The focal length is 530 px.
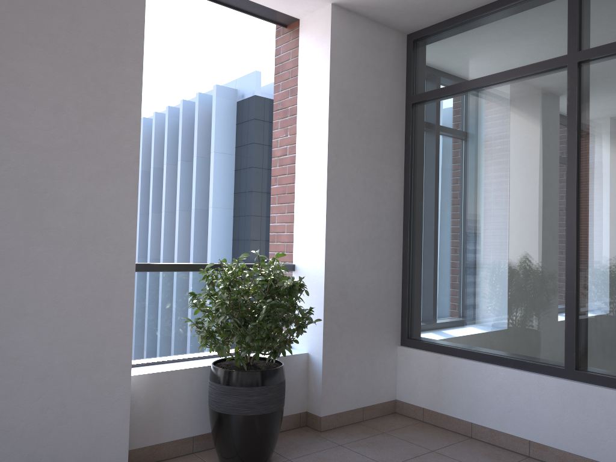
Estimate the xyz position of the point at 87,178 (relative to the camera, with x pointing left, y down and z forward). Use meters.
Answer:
(1.08, -0.26, 2.62)

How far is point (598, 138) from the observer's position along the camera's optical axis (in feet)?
9.96

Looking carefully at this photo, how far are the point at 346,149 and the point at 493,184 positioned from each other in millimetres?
1012

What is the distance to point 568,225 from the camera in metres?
3.12

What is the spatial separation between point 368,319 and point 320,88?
5.47ft

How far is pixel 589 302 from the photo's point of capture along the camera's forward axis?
3.04 m

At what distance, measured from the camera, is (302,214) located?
3797 millimetres

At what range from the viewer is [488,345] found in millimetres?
3518

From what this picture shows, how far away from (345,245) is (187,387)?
1.40 metres

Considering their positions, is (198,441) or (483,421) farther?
(483,421)

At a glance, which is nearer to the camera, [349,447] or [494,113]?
[349,447]

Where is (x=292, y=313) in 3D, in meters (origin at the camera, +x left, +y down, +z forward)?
(0.08, 0.44, 2.83)

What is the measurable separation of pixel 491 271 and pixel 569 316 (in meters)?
0.58

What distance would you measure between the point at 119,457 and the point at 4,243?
1.20 m

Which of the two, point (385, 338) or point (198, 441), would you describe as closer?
point (198, 441)

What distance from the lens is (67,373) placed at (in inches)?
100

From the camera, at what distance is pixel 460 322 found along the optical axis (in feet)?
12.1

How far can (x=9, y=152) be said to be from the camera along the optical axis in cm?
240

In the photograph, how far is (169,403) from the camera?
9.95ft

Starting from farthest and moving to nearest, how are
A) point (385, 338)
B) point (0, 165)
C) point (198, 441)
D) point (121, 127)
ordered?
point (385, 338)
point (198, 441)
point (121, 127)
point (0, 165)

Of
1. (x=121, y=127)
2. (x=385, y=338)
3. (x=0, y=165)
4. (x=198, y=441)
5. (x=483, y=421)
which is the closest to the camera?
(x=0, y=165)

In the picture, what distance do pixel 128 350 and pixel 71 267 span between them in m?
0.52

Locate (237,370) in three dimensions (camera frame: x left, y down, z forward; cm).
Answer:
(38, 75, 287)
